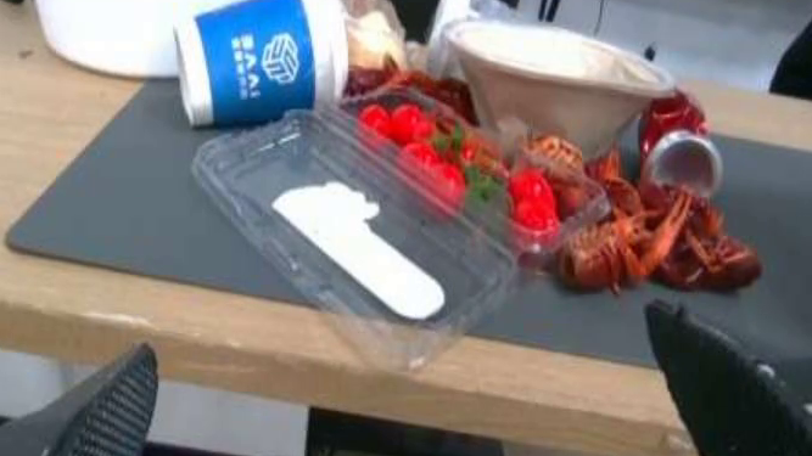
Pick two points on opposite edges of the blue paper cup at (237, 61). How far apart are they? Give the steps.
Actual size ≈ 12.3 cm
Opposite edges: (180, 78), (345, 30)
Apparent size = √((345 − 180)² + (78 − 30)²) = 172 px
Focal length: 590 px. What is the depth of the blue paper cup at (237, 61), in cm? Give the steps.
Distance from the camera = focal length × actual size ÷ apparent size = 590 × 12.3 ÷ 172 = 42.2 cm
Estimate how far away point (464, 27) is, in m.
0.503
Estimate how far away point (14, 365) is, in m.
1.089
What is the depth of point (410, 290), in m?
0.313
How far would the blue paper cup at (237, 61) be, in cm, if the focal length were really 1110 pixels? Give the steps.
Distance from the camera = focal length × actual size ÷ apparent size = 1110 × 12.3 ÷ 172 = 79.4 cm
